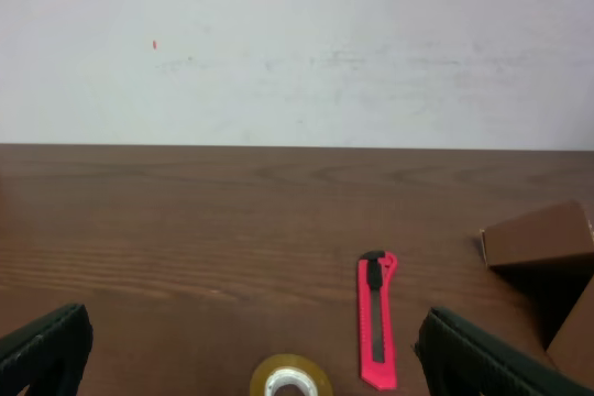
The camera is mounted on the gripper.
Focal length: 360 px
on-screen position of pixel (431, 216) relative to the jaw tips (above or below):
above
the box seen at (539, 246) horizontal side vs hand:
right
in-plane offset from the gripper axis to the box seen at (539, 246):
228 millimetres right / 85 millimetres down
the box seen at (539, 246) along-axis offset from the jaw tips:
164 millimetres
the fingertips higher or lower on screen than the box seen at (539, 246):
lower
